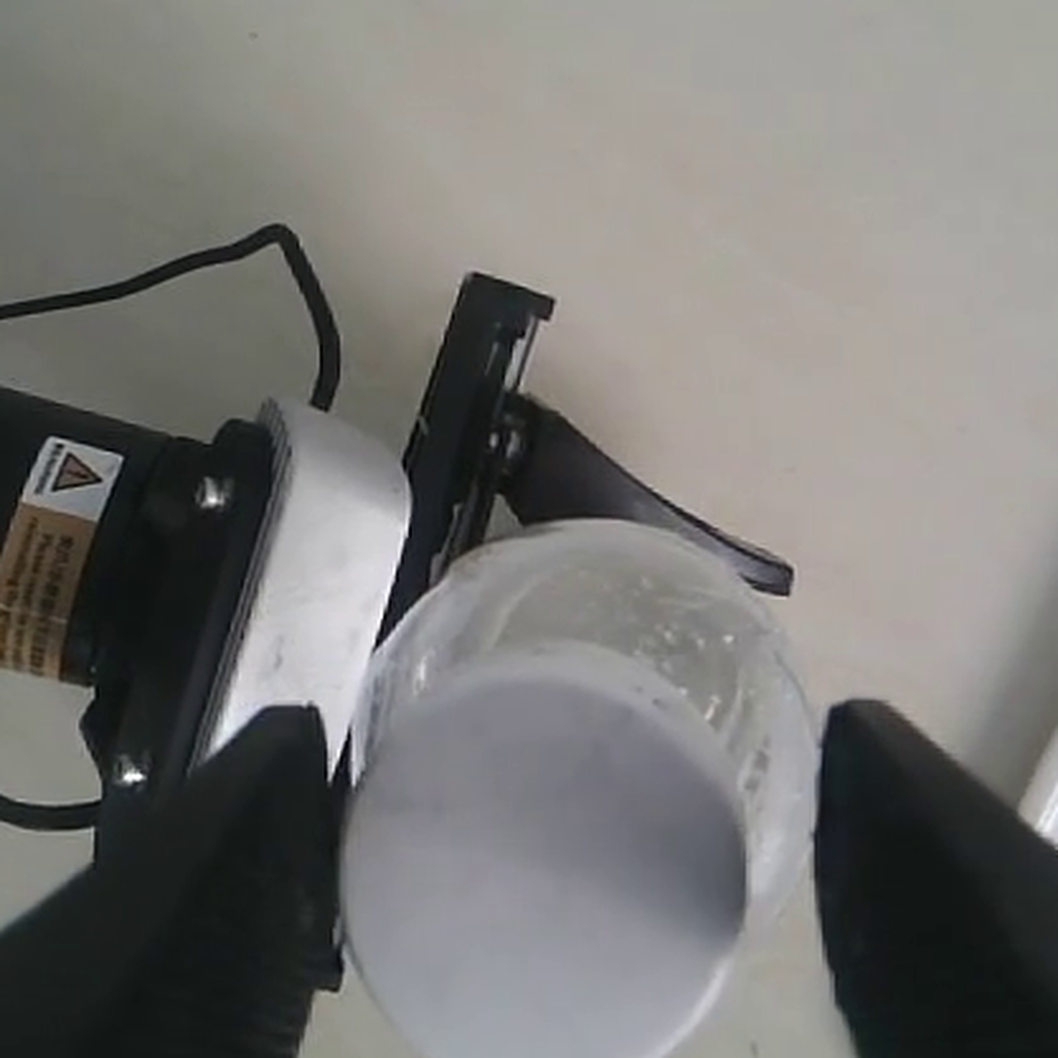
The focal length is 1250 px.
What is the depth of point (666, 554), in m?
0.180
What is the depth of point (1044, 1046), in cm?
7.0
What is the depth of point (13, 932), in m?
0.080
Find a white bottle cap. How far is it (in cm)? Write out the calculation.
Pixel: (549, 858)
Edge pixels: (343, 870), (744, 870)
Size in pixels = 744 - 343 = 401 px
Physical size: about 3.6 cm
Distance = focal length * physical size / size in pixels = 1250 * 3.6 / 401 = 11.2 cm
